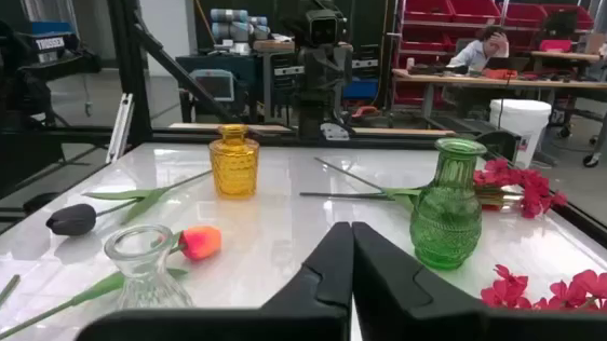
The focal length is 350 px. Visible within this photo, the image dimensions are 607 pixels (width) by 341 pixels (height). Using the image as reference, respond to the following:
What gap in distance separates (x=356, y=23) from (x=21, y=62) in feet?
13.69

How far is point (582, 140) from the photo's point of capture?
384.4cm

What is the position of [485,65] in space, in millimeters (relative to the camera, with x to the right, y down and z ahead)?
(1698, -982, 3162)

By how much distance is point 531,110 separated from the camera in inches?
101.04

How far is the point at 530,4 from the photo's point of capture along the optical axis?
13.332 ft

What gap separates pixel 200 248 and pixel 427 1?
4.42 m

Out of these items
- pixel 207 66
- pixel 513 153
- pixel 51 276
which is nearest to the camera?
pixel 51 276

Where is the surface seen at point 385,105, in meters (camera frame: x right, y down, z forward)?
(0.971, -0.775, 4.096)

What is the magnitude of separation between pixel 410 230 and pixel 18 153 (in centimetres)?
296.6

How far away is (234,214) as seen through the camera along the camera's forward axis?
472 millimetres

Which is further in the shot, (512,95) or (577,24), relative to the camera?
(577,24)

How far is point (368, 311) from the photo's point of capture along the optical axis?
0.08 meters

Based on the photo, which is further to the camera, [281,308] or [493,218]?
[493,218]

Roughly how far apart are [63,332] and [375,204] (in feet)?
1.25

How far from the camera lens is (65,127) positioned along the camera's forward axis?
785 mm

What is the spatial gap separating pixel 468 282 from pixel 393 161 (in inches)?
14.17

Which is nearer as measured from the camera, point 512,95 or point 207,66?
point 207,66

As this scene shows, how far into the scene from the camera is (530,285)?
341mm

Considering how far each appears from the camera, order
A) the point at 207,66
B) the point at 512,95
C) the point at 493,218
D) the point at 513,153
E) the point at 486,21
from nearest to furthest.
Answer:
the point at 493,218, the point at 513,153, the point at 207,66, the point at 512,95, the point at 486,21

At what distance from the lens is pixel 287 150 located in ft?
2.38

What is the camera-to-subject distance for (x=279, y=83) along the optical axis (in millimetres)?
618

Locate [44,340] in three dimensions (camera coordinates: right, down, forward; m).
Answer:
(-0.200, 0.132, 0.273)

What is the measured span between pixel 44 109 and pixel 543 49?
4603 millimetres
